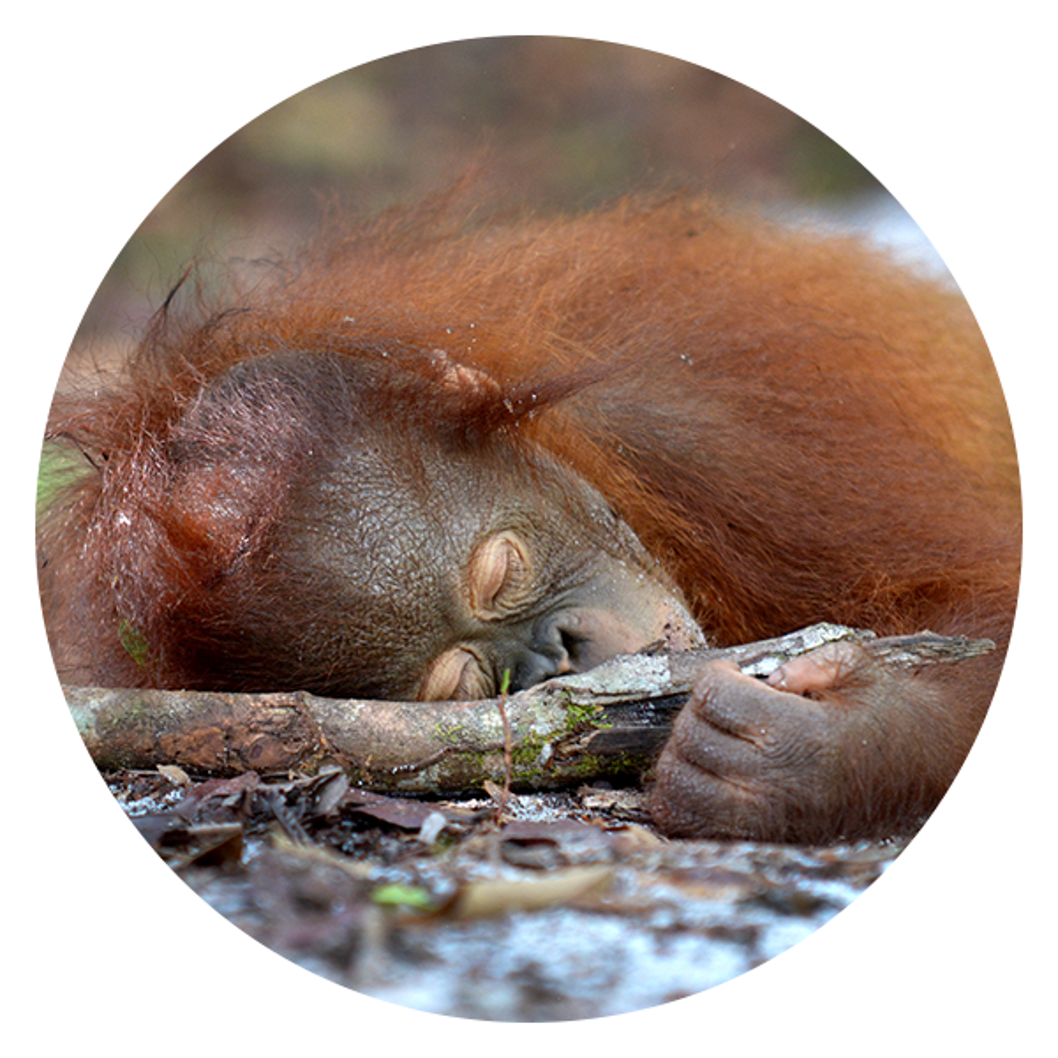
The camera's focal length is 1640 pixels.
Input: So how far away from us is the fallen log in this picture?
Output: 0.59 m
Input: The sleeping orangutan vs pixel (790, 796): is the first one nearer the camera?
Output: no
Input: Camera-to-pixel (177, 415) range?
Output: 0.61 m
Input: Depth reading at pixel (216, 337)?
Output: 0.64 m
Input: What's the depth of pixel (279, 409) in this frame?
Output: 0.60 m
Input: Let me check the distance from pixel (279, 409) to the sleeping orangutan at (563, 494).
Output: 0.14 m
